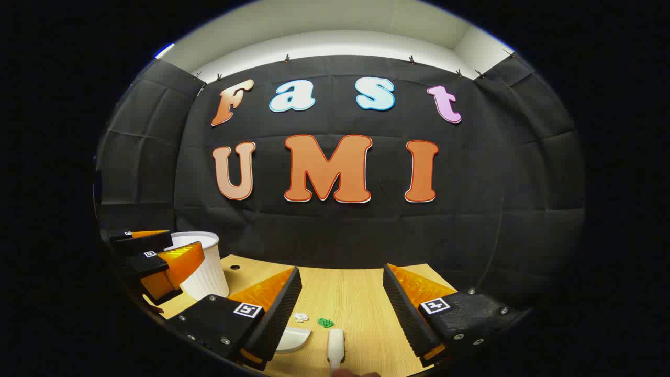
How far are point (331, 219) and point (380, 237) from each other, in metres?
~0.198 metres
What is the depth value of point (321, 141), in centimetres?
~56.8 centimetres
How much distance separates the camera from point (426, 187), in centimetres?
~55.5 centimetres
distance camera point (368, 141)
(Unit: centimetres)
~55.7 centimetres
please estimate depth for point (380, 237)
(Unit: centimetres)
~58.0 centimetres
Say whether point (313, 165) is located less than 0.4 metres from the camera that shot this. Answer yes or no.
No
